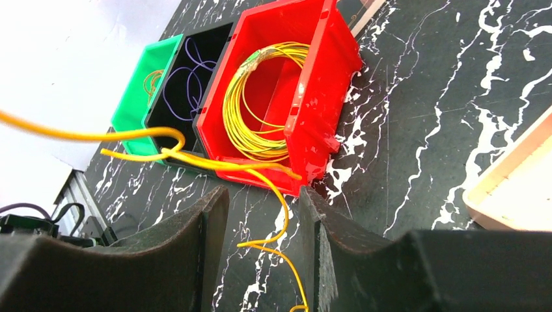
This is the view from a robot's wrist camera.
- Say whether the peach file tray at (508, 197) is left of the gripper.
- no
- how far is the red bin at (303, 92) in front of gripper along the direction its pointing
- 0.092 m
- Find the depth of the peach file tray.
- 0.178 m
